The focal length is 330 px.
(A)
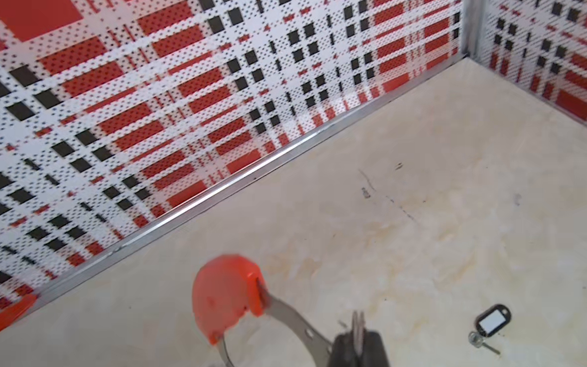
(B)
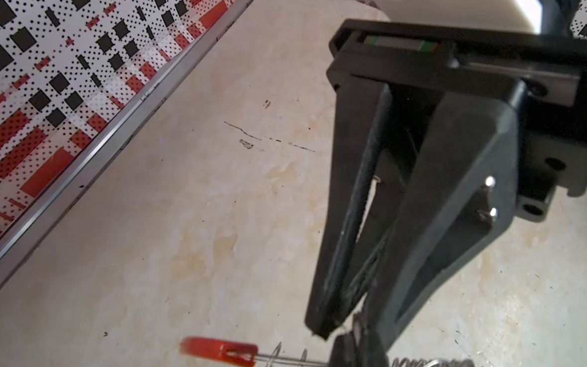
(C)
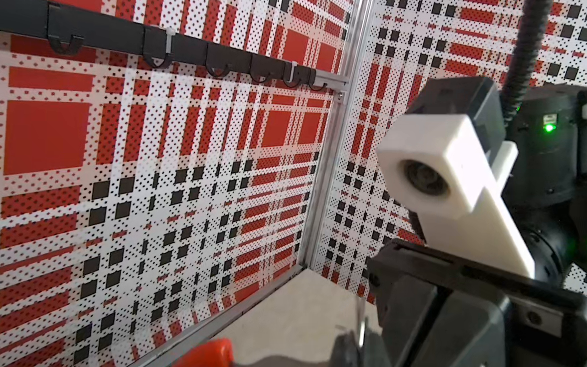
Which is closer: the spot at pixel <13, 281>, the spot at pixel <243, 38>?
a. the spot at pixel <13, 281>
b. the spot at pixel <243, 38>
a.
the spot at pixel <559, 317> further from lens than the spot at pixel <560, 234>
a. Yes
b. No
b.
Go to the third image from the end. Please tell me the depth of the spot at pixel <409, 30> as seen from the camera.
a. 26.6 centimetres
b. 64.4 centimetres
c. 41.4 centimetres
b.
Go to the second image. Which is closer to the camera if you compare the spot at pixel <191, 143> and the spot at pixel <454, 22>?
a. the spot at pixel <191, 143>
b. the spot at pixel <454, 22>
b.
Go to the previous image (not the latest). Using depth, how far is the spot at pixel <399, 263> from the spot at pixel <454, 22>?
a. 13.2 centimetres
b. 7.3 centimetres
b.
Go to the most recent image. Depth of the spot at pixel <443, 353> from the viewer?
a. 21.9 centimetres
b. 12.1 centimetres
b.
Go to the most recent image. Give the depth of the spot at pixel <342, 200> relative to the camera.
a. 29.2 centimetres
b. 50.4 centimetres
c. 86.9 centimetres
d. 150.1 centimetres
c.
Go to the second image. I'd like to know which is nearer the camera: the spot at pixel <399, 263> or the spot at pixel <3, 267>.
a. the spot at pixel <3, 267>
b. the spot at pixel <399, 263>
b.
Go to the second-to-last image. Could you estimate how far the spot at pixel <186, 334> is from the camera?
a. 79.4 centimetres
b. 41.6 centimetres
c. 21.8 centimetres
b.
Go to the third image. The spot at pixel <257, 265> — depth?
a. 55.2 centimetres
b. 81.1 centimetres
b.
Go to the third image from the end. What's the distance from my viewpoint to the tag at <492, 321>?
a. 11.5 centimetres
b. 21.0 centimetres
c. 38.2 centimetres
c.
